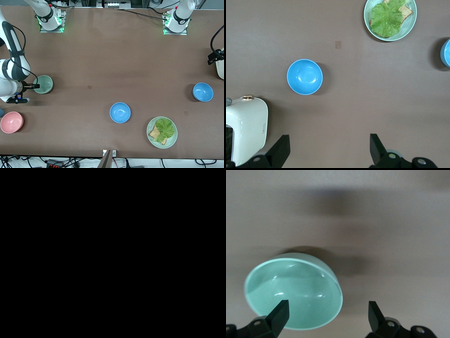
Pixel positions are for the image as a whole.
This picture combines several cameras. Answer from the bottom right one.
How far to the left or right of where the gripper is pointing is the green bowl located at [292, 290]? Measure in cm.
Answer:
6.8 centimeters to the left
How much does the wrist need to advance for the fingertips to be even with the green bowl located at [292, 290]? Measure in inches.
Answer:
About 2.7 inches
